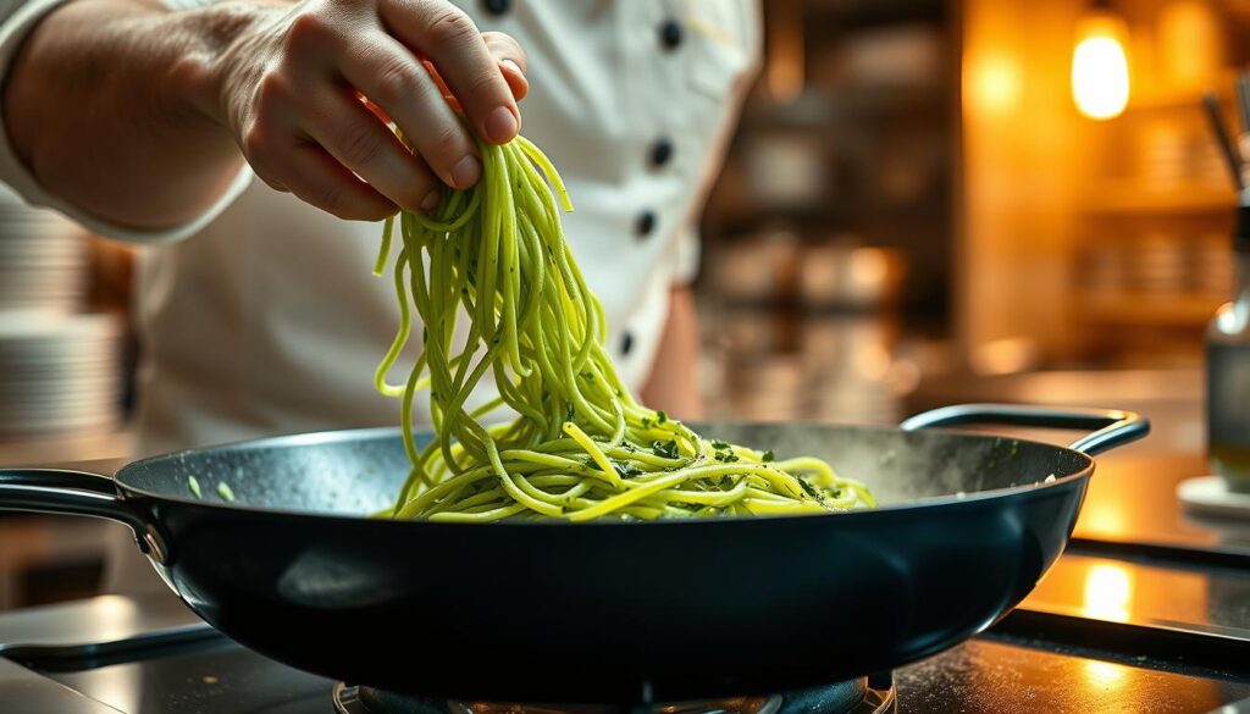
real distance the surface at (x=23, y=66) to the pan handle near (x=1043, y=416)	43.2 cm
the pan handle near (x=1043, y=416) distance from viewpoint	76.1 cm
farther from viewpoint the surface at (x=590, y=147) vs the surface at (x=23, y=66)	the surface at (x=590, y=147)
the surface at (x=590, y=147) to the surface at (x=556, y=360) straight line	32.8 cm
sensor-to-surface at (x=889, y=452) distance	74.4 cm
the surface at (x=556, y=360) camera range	69.7 cm
